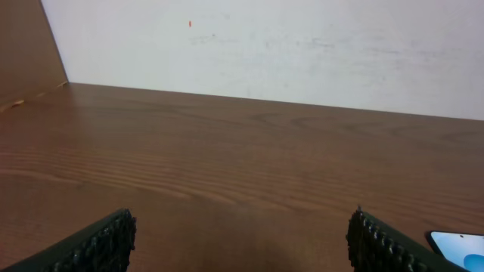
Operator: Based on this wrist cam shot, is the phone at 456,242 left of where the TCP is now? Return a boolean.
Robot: false
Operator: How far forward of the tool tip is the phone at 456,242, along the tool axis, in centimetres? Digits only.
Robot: 12.3
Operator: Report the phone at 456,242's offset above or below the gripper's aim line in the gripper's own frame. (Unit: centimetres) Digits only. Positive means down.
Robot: +15.7
